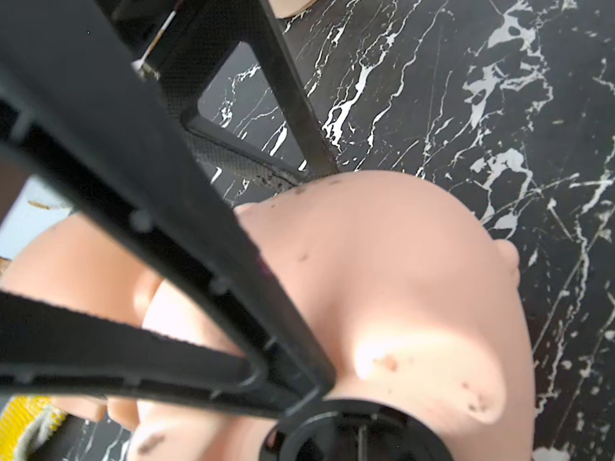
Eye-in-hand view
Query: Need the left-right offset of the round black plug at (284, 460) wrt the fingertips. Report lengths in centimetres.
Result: 1.8 left
